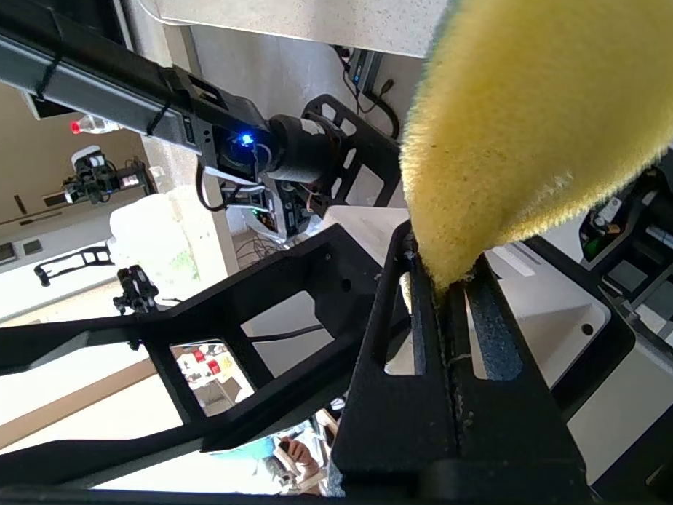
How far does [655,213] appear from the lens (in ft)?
2.992

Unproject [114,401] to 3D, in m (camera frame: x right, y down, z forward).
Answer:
(-1.585, 1.073, 3.537)

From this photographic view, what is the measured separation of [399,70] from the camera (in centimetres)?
174.1

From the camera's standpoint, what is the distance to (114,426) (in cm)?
354.7

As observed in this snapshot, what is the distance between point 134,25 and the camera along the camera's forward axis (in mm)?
1261

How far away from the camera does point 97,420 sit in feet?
11.465

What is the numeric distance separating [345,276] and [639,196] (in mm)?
927

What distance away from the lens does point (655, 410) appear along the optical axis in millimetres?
371

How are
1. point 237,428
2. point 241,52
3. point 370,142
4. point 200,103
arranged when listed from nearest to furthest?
point 237,428, point 200,103, point 370,142, point 241,52

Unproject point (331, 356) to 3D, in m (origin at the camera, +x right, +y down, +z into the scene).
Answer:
(-0.002, 0.057, 0.256)

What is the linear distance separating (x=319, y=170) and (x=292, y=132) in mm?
68

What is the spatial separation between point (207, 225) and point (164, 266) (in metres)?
0.422

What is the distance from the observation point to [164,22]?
1092 mm

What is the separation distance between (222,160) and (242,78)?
2.520m

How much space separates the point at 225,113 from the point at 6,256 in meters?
3.073

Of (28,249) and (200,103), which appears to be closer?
(200,103)

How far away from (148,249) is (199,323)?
5.054 ft

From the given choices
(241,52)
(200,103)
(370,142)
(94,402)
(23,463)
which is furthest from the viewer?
(94,402)

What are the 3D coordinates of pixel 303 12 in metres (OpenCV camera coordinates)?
(-0.042, -0.312, 0.613)

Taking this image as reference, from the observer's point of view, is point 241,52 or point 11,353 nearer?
point 11,353

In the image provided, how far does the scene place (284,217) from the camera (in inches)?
102.50

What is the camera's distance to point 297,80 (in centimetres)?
235.5

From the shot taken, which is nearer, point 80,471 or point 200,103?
point 80,471
